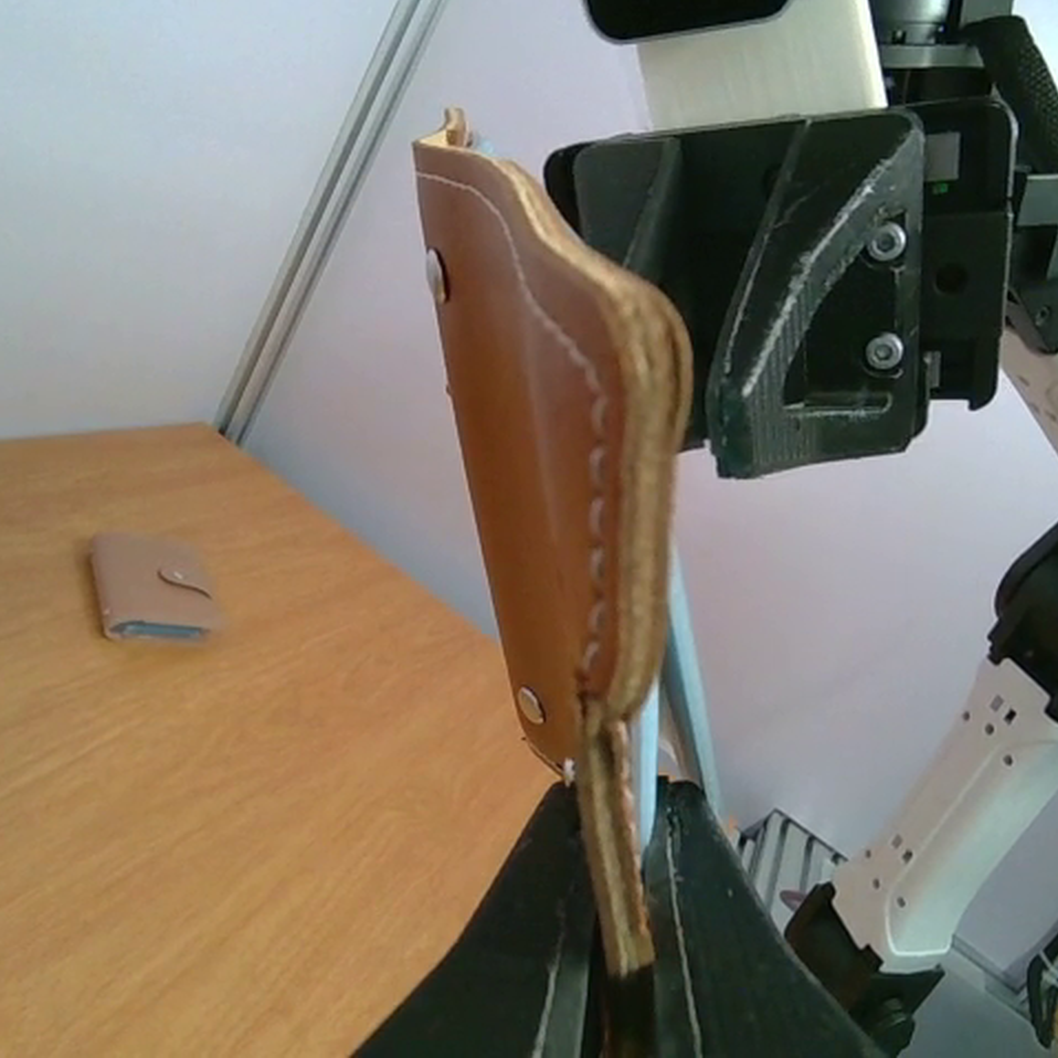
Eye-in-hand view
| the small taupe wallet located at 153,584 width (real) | 3 inches |
